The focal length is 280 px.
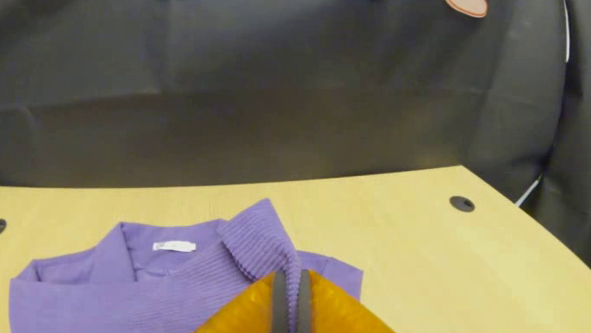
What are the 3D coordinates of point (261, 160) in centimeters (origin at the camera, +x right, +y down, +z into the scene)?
(-6.2, -1.1, 50.1)

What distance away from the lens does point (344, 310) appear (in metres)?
0.10

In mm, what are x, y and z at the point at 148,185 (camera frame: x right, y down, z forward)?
(-283, 45, 479)

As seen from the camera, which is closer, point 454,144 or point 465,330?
point 465,330

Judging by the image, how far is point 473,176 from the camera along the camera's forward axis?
0.56 meters

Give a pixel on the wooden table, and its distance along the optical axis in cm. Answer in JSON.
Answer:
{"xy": [481, 280], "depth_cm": 28.7}

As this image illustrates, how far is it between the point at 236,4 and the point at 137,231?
415 mm

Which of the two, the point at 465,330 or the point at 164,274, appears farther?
the point at 164,274

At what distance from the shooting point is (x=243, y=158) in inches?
19.30

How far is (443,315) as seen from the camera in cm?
24.6

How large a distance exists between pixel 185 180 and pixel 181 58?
0.25 meters

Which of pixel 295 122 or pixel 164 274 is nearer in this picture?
pixel 164 274

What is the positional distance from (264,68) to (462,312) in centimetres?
48.4

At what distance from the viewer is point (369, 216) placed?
17.02 inches

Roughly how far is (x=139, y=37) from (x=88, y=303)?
0.44m

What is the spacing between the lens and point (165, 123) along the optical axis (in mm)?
430

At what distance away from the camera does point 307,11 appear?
0.37m

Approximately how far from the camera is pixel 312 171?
1.756 ft

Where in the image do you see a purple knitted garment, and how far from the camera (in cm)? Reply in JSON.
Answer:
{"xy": [102, 311], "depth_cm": 21.0}
